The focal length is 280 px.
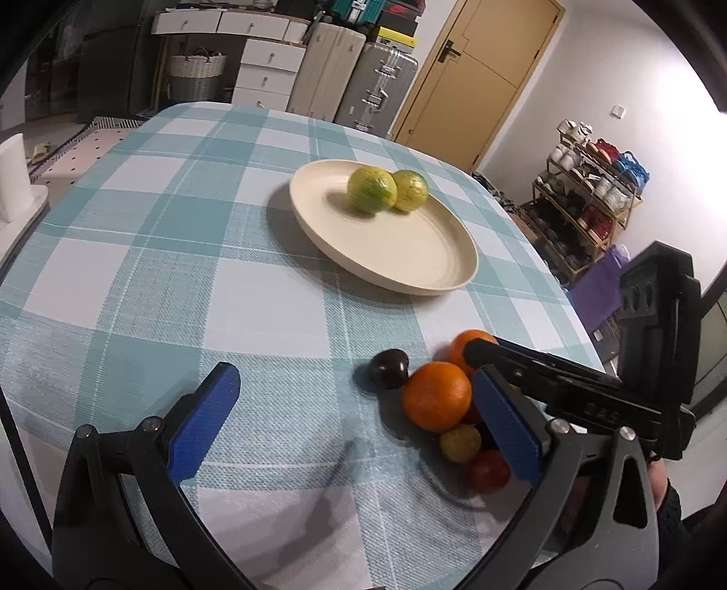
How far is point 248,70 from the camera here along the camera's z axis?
45.67 inches

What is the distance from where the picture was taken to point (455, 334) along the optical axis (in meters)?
0.22

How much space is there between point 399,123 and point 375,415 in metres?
2.37

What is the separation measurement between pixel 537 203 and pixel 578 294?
746 mm

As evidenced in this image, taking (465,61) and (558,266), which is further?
(465,61)

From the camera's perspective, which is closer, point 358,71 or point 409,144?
point 358,71

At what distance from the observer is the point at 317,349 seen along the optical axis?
0.17 m

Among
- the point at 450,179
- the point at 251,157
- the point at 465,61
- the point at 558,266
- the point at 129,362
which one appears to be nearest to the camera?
the point at 129,362

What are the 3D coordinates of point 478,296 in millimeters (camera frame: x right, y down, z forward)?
(127, 13, 273)

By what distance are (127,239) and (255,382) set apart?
0.498 feet

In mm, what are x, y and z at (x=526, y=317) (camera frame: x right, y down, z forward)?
(202, 40, 287)

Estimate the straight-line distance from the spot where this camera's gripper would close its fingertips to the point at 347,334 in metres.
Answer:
0.06

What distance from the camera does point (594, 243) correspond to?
1.15 metres

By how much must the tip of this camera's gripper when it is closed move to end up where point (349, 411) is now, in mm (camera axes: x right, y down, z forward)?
(-4, 38, 18)

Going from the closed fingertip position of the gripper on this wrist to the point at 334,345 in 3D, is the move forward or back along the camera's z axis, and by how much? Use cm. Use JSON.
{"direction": "forward", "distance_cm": 4.5}

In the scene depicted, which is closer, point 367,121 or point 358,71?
point 358,71

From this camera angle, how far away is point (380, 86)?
134.6 cm

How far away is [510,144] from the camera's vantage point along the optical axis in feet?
6.75

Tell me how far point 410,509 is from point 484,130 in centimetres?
277.5

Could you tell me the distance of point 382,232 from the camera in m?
0.28

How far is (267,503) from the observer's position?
98 millimetres

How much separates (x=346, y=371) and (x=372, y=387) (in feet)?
0.06

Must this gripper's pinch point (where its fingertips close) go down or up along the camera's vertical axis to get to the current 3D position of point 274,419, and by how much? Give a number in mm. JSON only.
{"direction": "down", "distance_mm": 36}

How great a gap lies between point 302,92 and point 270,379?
1.70 metres

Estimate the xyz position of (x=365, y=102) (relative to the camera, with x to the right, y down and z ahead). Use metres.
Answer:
(0.051, -1.088, 1.423)

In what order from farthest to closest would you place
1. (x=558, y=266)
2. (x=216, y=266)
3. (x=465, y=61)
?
(x=465, y=61) > (x=558, y=266) > (x=216, y=266)

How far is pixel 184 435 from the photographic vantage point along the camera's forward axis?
0.205 feet
